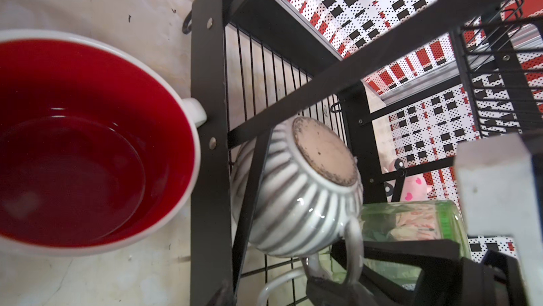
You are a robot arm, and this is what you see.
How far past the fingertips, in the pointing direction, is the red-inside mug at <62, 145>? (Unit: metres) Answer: ~0.064 metres
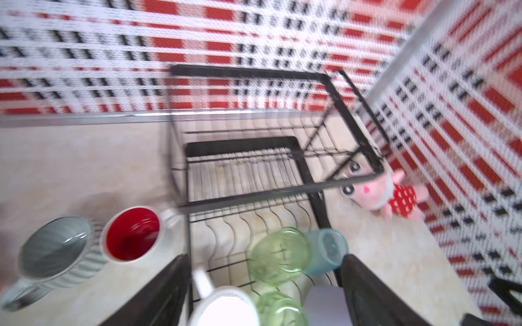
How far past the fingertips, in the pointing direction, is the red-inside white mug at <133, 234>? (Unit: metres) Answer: ~0.184 metres
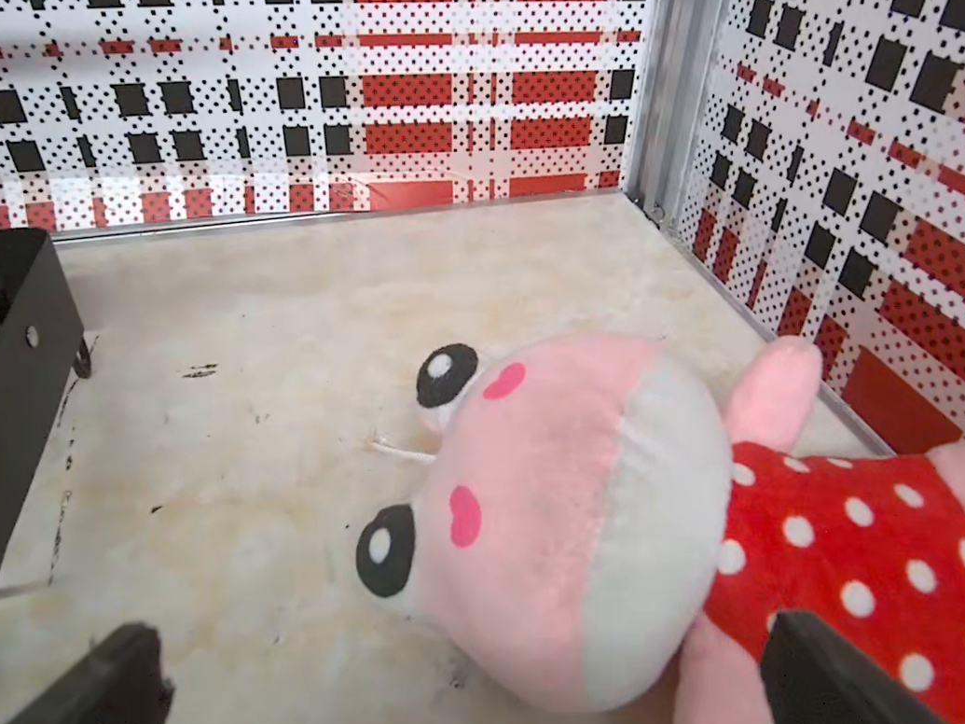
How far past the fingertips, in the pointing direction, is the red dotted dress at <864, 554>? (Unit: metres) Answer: ~0.069 metres
